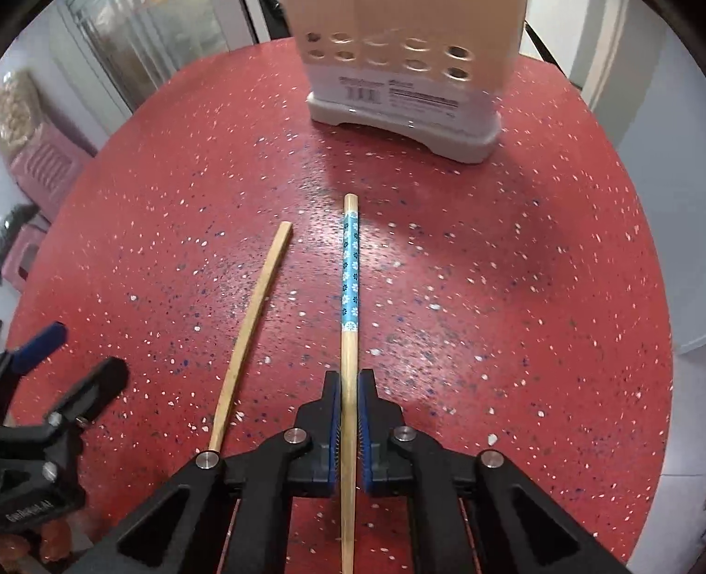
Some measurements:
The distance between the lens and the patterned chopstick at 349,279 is 14.5 centimetres.
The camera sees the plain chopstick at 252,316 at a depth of 14.1 centimetres.
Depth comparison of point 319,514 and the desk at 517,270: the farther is the desk at 517,270.
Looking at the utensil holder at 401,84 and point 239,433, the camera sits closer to point 239,433.
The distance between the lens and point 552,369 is 11.8 centimetres.
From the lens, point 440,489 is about 5.3 centimetres away.
